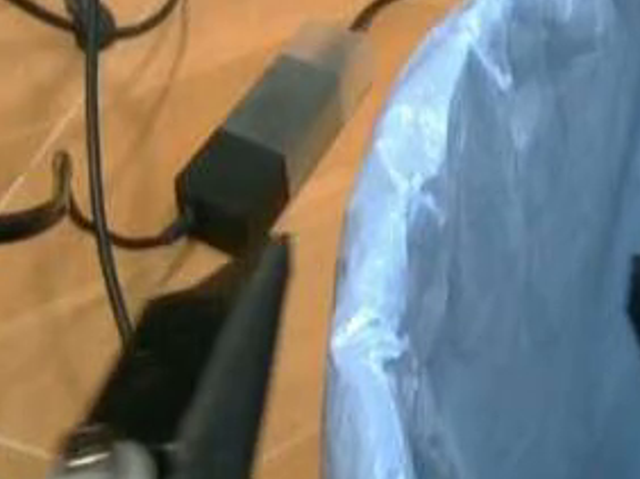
### How much is the distance from point [273, 169] to the power adapter at pixel [268, 144]? Use a full sentence.
From point [273, 169] to the power adapter at pixel [268, 144] it is 1.7cm.

### Estimate the camera's range to the power adapter at pixel [268, 144]. Use a full sentence.
The power adapter at pixel [268, 144] lies at roughly 48.3cm from the camera.

### Check: point [636, 189] nearer than 30cm to camera? Yes or no?
yes

### Can you tell if point [557, 225] is closer to the camera than point [273, 169]? Yes or no?
yes

### Tell me how far into the scene point [309, 205] sits, measured from the camera. Use a full sentence.
Point [309, 205] appears at a camera distance of 49.5cm.

### Which one is more distant from the lens: point [638, 96] or point [300, 128]? Use a full sentence.
For point [638, 96] versus point [300, 128], the deeper object is point [300, 128].

### distance camera point [618, 175]
Use a full sentence.
The camera depth at point [618, 175] is 16.7cm.

